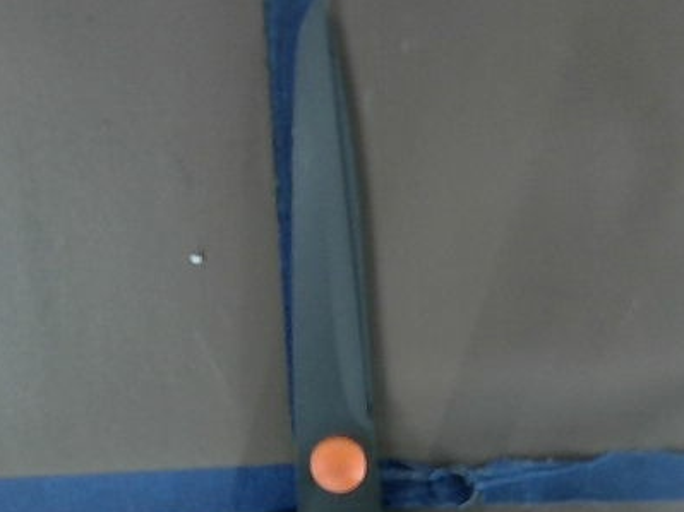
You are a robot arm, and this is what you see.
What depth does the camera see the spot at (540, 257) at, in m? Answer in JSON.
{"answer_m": 0.146}
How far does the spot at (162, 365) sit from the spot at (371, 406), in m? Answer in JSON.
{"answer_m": 0.040}
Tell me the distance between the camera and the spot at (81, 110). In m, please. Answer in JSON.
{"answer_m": 0.141}
